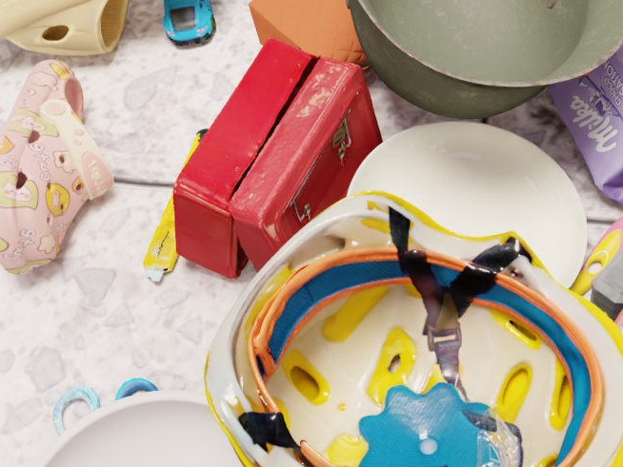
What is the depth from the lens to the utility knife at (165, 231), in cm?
72.4
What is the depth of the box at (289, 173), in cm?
66.4
